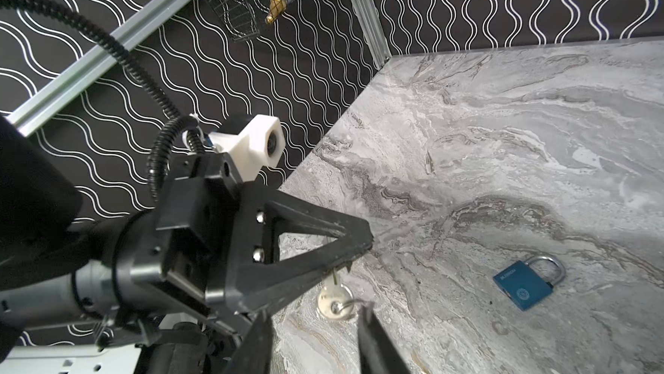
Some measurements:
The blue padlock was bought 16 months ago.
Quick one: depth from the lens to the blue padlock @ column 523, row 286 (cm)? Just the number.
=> 26.5
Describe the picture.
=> A black robotic gripper is over a grey marbled surface with a blue padlock lying on it, beside a dark panel with wavy white lines.
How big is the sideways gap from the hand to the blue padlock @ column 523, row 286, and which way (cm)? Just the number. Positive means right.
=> 22.2
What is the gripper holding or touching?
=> Possibly a small metal key
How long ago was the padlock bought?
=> The padlock was bought 16 months ago.
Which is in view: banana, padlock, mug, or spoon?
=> Padlock
